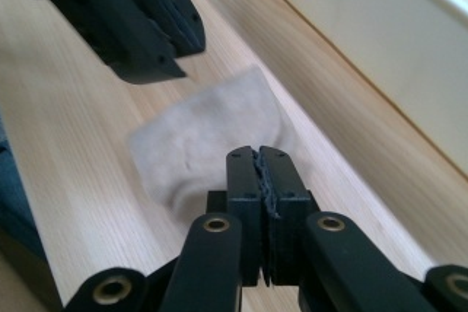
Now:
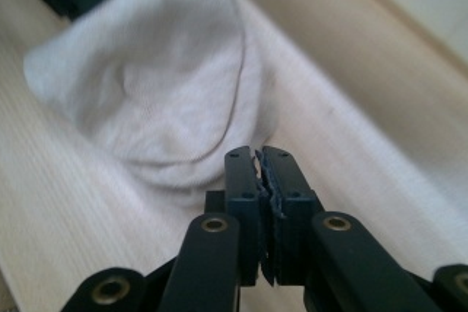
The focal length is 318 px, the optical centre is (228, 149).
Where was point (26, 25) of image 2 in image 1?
[118, 114]
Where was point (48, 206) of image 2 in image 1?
hidden
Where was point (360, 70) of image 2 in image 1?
[405, 193]
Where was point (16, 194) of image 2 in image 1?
[95, 267]
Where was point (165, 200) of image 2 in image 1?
hidden
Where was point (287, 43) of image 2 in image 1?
[344, 161]
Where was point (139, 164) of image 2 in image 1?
hidden
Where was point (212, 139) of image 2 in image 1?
hidden
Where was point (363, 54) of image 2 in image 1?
[408, 180]
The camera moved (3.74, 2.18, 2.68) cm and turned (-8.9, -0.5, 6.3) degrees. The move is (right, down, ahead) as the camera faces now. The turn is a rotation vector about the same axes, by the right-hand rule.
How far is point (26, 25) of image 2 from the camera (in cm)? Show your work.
In image 1: (118, 114)
Lens distortion: small
Corrected for the turn = (118, 114) rotated by (8.9, 0.5, -6.3) degrees = (112, 76)
Parallax in x = 112 − 26 = 86 px
Pixels from centre = 112 − 228 = -116 px
Depth = (focal length × move right − pixels from centre × move ahead) / parallax = (318 × 3.74 − (-116) × 2.68) / 86 = (1189.32 − (-310.88)) / 86 = 1500.2 / 86 = 17.4 cm
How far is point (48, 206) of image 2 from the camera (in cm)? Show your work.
In image 1: hidden, so can't triangulate
Depth by eye ≈ 14.6 cm
